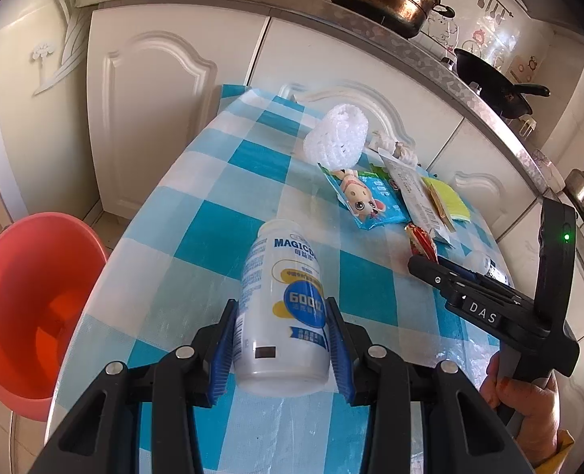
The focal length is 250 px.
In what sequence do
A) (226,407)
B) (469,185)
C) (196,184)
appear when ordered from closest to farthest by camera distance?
(226,407) < (196,184) < (469,185)

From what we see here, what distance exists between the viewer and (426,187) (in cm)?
30.9

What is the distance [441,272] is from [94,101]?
71.0 centimetres

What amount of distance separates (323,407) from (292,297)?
0.253 feet

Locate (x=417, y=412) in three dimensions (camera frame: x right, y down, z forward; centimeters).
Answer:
(8.7, 11.7, 11.9)

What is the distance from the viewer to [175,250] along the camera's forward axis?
0.14 metres

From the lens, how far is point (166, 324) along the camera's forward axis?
0.371 ft

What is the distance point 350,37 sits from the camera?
29.6 centimetres

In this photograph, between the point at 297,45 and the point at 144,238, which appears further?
the point at 297,45

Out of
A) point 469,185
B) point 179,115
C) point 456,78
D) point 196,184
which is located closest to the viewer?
point 196,184

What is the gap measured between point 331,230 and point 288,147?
0.13m

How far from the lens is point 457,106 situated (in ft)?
1.16

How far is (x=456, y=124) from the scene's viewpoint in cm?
38.7

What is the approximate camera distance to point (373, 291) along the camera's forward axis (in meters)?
0.18

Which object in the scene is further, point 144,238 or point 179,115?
point 179,115

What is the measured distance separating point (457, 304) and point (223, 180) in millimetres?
204

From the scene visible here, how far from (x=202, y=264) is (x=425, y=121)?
1.568ft

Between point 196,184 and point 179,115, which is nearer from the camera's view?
point 196,184

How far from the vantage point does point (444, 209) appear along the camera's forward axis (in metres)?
0.29

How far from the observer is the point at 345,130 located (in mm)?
242

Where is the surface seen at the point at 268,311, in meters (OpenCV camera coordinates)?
(-0.009, 0.029, 0.091)

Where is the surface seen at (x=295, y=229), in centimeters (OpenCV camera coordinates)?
(0.2, -0.4, 13.8)

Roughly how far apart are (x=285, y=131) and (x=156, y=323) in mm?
276
